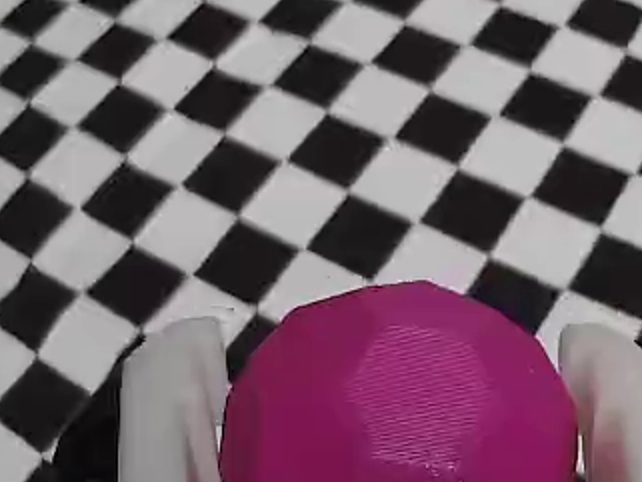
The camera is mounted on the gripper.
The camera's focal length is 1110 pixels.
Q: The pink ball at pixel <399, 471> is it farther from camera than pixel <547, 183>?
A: no
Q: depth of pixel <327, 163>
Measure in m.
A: 0.286
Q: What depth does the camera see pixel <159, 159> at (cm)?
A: 29.5
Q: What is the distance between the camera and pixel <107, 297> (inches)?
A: 10.6
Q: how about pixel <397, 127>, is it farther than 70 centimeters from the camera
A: no
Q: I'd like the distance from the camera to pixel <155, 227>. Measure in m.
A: 0.281
